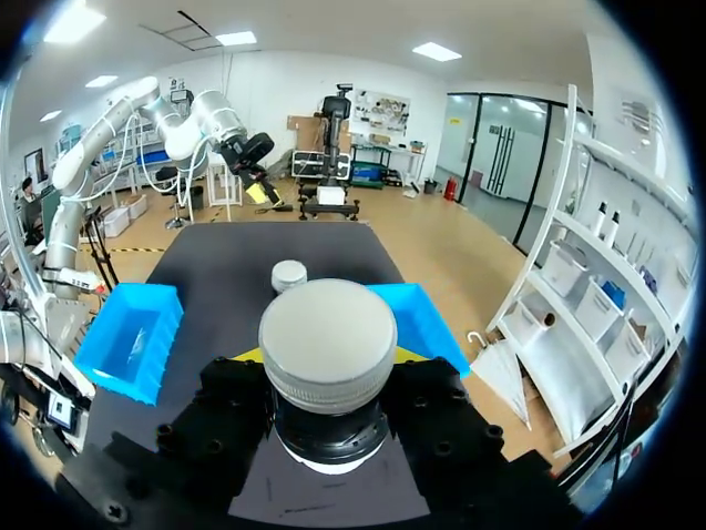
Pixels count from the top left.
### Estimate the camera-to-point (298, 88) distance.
Around 10.5 ft.

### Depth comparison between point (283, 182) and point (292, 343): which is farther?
Point (283, 182).

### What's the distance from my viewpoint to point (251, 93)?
Around 9.9 ft.

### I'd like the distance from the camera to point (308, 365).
Around 0.2 ft.

